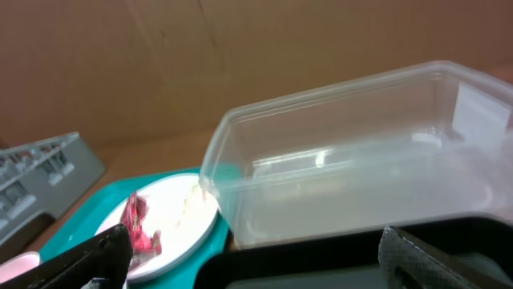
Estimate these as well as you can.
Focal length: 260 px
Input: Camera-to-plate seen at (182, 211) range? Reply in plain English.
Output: Maybe 38.6 cm.
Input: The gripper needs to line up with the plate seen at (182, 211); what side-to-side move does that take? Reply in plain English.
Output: It's 10.9 cm to the left.
